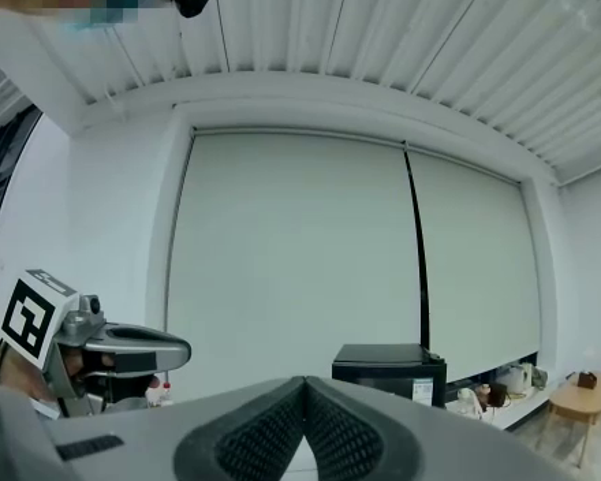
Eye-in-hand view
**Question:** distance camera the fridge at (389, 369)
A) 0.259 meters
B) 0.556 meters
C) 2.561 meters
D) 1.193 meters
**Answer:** B)

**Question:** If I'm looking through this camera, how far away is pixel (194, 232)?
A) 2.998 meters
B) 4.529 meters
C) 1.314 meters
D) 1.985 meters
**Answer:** C)

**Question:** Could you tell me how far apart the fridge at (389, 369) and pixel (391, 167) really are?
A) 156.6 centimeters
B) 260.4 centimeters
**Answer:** A)

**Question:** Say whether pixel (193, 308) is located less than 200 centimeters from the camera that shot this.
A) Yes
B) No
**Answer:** A)

